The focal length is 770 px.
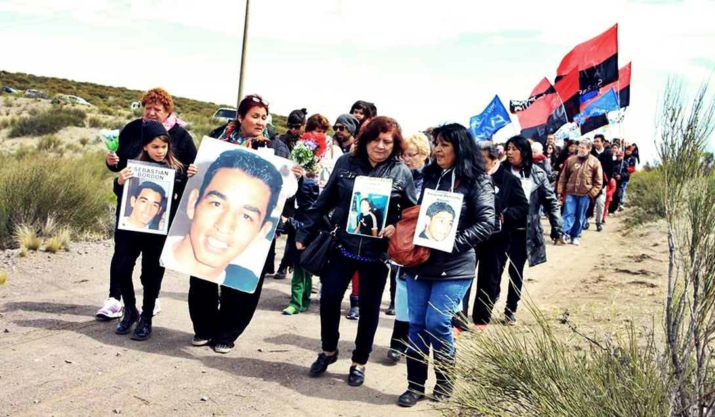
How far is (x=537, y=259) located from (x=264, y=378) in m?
3.69

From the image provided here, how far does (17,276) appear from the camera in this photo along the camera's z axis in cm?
872

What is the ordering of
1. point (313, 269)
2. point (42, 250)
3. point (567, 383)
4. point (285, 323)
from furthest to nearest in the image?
point (42, 250) → point (285, 323) → point (313, 269) → point (567, 383)

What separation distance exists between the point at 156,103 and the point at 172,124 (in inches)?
9.3

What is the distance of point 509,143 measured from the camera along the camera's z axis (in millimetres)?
8516

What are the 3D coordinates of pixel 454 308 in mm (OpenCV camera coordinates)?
(681, 704, 5453)

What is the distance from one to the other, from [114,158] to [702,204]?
16.2ft

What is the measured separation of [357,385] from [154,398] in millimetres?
1536

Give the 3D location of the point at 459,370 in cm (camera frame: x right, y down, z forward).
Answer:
(51, 81, 387)

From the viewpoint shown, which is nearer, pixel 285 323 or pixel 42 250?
pixel 285 323

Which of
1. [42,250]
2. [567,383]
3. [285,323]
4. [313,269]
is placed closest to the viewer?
[567,383]

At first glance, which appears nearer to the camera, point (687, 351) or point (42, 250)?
point (687, 351)

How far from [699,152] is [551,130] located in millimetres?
15276

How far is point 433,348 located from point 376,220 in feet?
3.42

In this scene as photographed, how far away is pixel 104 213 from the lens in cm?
1238

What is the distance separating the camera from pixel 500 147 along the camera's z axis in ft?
32.2

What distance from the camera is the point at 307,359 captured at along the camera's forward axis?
6602 millimetres

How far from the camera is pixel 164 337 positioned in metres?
6.85

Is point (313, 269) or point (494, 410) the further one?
point (313, 269)

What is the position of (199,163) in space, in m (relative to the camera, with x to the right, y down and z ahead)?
(-1.30, -0.37, 6.40)

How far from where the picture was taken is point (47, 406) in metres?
4.96

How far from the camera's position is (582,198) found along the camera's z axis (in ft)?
51.6

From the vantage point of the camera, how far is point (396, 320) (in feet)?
22.3
